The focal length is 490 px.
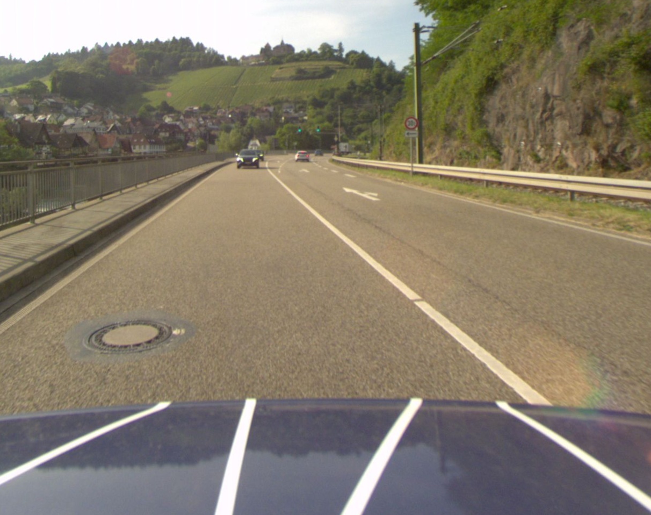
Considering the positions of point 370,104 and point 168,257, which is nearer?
point 168,257

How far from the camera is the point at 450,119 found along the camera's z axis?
37763mm

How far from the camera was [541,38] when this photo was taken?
26.8 metres

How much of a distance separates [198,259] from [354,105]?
56.1 meters

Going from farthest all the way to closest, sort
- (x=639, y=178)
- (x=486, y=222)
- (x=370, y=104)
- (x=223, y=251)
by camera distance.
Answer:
(x=370, y=104) → (x=639, y=178) → (x=486, y=222) → (x=223, y=251)

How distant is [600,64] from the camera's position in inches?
842

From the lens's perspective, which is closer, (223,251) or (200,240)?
(223,251)

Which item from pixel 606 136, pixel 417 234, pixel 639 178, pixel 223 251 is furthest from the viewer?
pixel 606 136

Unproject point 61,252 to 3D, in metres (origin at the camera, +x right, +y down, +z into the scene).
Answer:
(-4.04, -0.04, 7.04)

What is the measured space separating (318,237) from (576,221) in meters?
4.99

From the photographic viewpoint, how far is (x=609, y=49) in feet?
66.9

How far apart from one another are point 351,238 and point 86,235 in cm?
482

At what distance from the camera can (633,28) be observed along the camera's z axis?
65.4ft

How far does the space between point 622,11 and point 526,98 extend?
22.2ft

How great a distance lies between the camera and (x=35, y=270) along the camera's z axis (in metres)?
6.07

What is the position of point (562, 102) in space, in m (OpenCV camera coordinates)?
(11.10, -7.51, 24.40)

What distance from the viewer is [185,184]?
20433 mm

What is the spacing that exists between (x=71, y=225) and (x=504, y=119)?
88.4ft

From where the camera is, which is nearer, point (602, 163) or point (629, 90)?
point (629, 90)

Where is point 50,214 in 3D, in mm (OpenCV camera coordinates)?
(-5835, -838, 9592)

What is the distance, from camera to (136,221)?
11131 millimetres

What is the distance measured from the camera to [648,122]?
63.0 ft

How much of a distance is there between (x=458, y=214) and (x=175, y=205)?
7924mm
